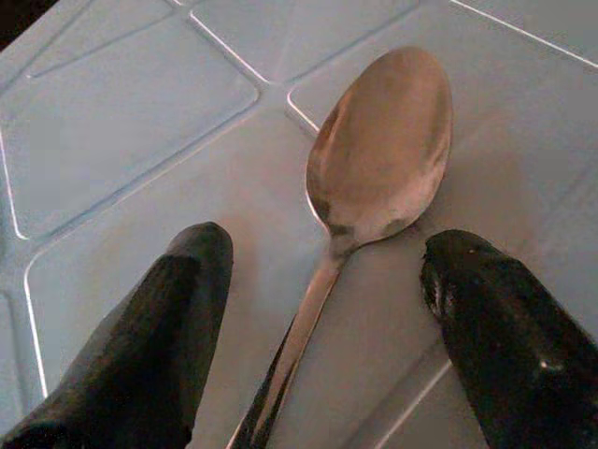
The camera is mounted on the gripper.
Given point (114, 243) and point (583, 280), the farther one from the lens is point (114, 243).
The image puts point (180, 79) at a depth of 16 cm.
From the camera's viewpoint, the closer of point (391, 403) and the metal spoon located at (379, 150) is point (391, 403).
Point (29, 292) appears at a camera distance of 11 cm.
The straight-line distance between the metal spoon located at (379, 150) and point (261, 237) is 4 cm.
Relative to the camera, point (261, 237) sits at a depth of 11 cm.
